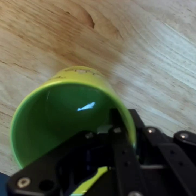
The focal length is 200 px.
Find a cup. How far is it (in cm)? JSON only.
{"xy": [65, 103], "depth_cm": 22.1}
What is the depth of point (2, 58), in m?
0.27
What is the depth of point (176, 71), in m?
0.27
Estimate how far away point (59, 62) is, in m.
0.27
